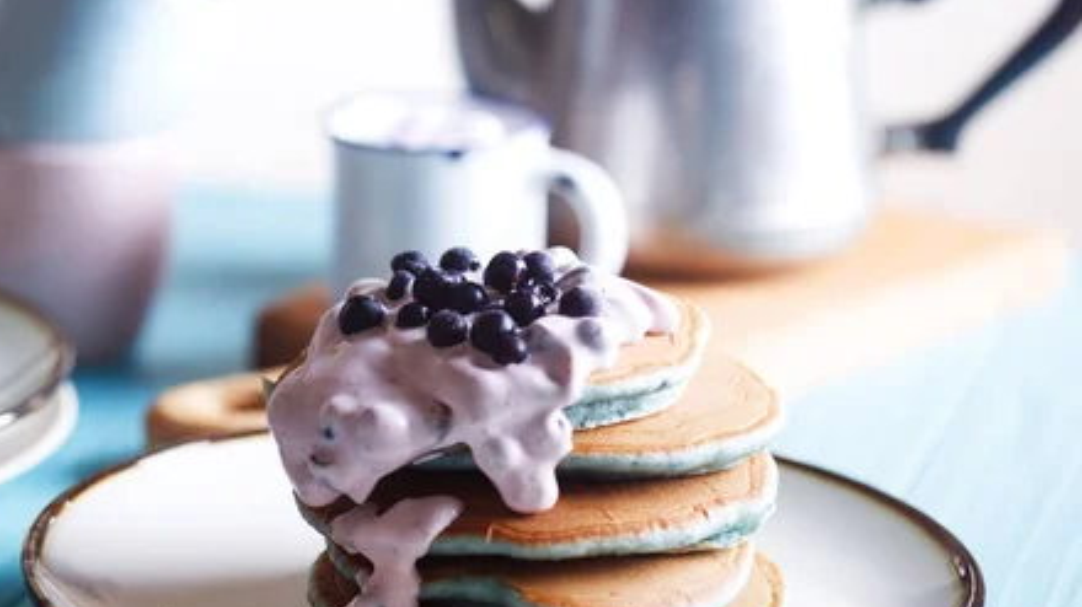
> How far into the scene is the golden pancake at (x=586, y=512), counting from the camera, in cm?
roughly 73 cm
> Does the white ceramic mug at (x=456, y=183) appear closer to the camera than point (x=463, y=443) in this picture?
no
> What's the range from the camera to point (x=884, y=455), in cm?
roughly 97 cm
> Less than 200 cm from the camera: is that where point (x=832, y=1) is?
yes
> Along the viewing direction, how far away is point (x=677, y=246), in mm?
roughly 1075 mm
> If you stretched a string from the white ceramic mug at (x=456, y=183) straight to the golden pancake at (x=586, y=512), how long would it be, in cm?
roughly 27 cm
